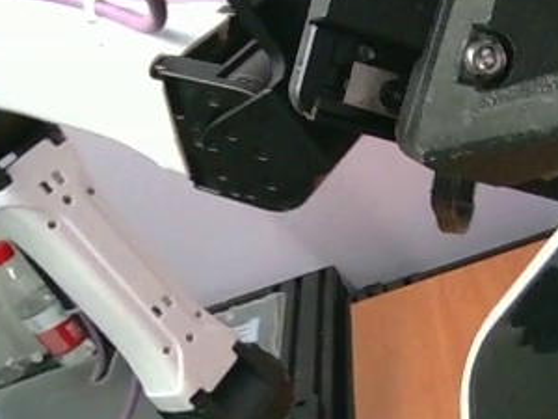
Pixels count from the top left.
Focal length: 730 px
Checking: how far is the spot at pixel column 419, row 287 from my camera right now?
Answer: Roughly 0.742 m.
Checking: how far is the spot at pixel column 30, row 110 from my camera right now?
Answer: Roughly 0.370 m.
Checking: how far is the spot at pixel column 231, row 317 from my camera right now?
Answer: Roughly 0.845 m.
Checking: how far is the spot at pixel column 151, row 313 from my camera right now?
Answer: Roughly 0.478 m.
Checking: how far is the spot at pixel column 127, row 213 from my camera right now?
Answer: Roughly 0.842 m.
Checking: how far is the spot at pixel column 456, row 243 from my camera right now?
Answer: Roughly 0.810 m.
